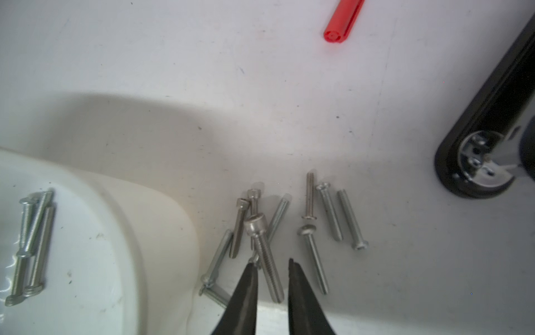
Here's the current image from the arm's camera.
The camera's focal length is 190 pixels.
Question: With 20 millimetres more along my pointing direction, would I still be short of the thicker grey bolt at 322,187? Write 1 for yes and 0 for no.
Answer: 1

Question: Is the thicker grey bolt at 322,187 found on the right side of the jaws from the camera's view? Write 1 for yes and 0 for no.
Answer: 1

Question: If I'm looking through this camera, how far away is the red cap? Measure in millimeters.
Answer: 118 millimetres.

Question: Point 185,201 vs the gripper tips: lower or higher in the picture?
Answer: Higher.

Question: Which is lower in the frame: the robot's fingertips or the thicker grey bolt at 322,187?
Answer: The robot's fingertips.

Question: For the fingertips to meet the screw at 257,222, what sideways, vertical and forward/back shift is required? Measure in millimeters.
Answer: Left 7 millimetres / up 9 millimetres / forward 24 millimetres.

